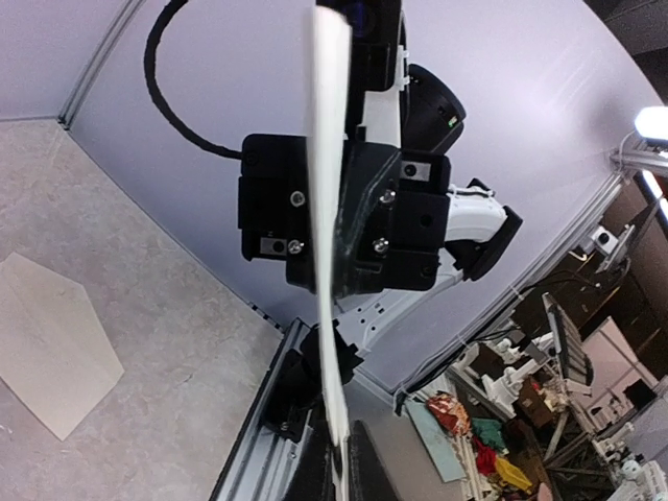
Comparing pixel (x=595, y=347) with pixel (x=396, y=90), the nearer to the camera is pixel (x=396, y=90).
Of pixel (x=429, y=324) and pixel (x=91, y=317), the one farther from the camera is pixel (x=429, y=324).
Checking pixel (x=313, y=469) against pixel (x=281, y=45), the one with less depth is pixel (x=313, y=469).
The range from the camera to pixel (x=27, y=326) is 314mm.
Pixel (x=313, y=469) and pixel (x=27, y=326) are 427mm apart.
